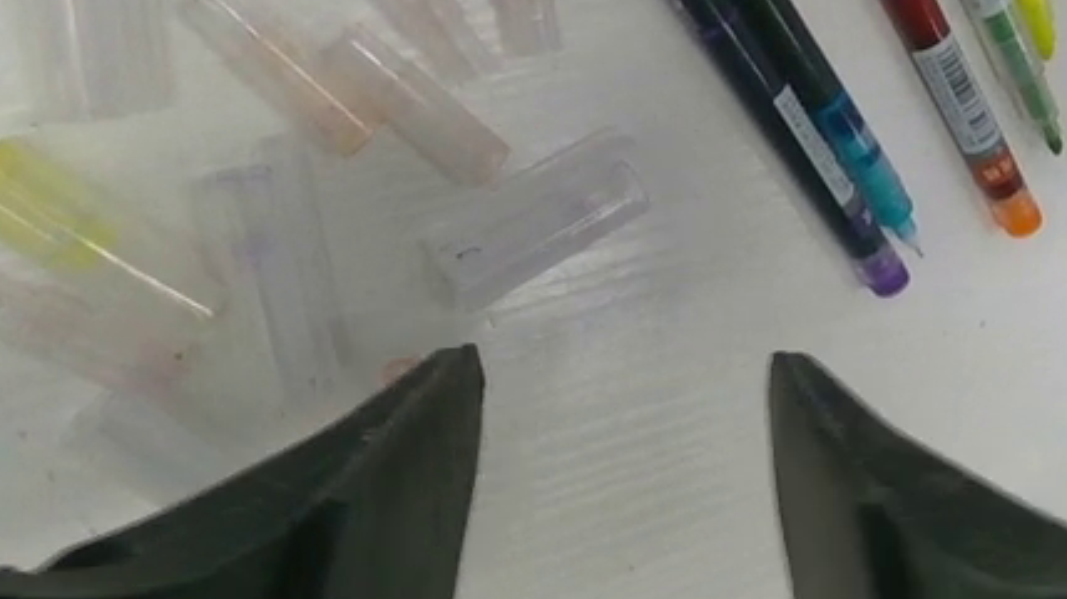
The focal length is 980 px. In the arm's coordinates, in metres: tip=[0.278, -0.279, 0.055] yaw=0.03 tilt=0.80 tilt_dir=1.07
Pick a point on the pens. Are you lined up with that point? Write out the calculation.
Pens: pixel (759, 21)
Spot straight below the gripper: (530, 305)
Error right in the picture: about 0.045 m
Error up in the picture: about 0.053 m
Picture right, in the arm's axes = (cos(yaw), sin(yaw)) = (cos(0.03), sin(0.03)) = (1.000, 0.030)
Picture up, in the arm's axes = (-sin(yaw), cos(yaw)) = (-0.030, 1.000)
Move = error right * picture right + error up * picture up = 0.045 * (1.000, 0.030) + 0.053 * (-0.030, 1.000) = (0.043, 0.054) m
New position = tip + move = (0.278, -0.279) + (0.043, 0.054) = (0.321, -0.225) m
Distance to move = sqrt(0.043^2 + 0.054^2) = 0.069 m
Lined up (within 0.02 m)? 0.069 >= 0.02, so no
